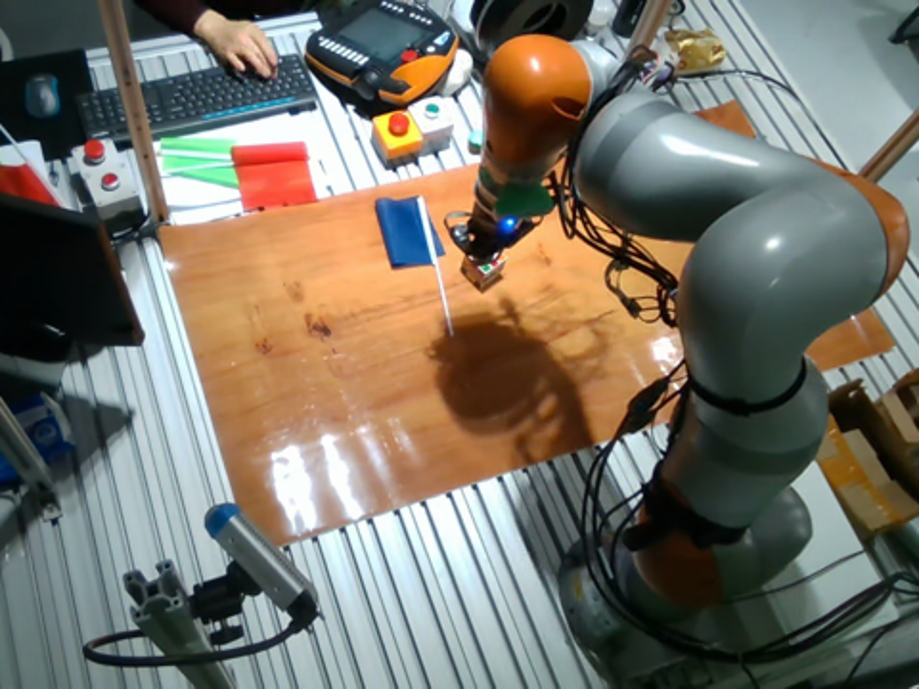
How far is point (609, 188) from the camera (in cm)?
88.6
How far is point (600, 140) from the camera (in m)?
0.894
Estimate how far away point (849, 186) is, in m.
0.767
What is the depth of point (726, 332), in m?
0.745
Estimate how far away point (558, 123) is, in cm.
100.7
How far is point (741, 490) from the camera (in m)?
0.887
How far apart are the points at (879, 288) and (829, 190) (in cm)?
9.5
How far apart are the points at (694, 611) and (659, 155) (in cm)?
50.6
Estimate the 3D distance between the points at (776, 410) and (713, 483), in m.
0.124
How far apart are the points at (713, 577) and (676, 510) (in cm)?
8.4
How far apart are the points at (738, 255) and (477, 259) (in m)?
0.650
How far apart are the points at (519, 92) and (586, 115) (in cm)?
9.6
